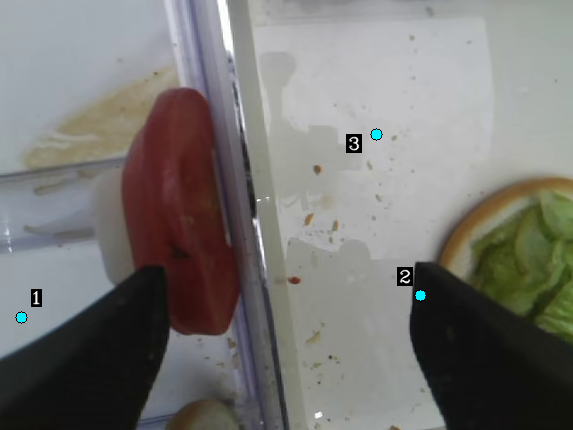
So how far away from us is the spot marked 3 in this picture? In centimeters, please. 19.6 cm, roughly.
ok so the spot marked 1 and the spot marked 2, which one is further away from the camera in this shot The more distant is the spot marked 1.
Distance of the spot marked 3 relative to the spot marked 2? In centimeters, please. Best guess: 9.9 cm.
